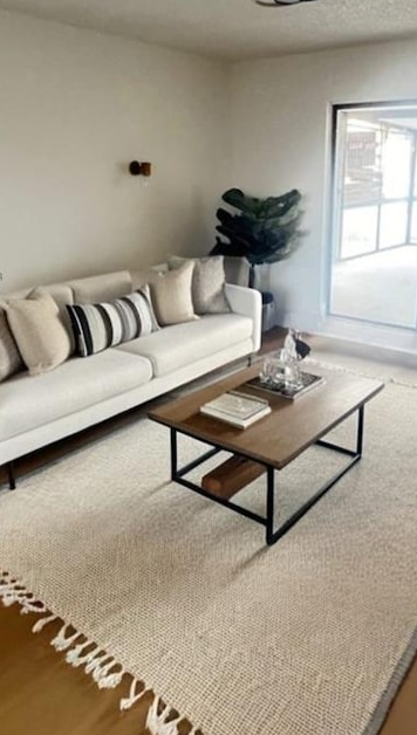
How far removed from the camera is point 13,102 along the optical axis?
128 inches

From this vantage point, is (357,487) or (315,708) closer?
(315,708)

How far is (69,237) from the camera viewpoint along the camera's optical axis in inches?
151

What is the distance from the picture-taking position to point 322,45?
3966 mm

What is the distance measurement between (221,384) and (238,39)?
274 centimetres

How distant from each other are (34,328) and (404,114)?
11.6ft

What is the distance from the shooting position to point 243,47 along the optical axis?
4.04 metres

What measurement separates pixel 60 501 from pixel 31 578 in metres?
0.47

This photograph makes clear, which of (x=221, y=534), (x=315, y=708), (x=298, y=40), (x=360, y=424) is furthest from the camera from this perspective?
(x=298, y=40)

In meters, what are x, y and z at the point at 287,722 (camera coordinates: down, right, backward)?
(0.98, 0.23, -1.71)

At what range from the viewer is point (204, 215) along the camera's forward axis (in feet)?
16.3

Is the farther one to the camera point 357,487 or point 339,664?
point 357,487

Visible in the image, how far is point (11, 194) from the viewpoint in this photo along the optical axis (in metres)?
3.42

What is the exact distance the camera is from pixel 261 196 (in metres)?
4.97

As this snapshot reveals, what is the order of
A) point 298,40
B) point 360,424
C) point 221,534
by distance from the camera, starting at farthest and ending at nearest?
point 298,40 → point 360,424 → point 221,534

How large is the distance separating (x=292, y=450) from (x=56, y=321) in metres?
1.55

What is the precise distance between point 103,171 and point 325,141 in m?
1.98

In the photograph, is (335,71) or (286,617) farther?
(335,71)

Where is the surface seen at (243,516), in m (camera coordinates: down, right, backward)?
(0.64, 0.16, -2.56)

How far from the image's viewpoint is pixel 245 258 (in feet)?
15.3

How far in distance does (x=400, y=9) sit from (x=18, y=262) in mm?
2965

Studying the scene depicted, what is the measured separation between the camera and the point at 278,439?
7.68 feet

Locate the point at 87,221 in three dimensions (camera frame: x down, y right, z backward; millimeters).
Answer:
(-1125, -916, -3934)
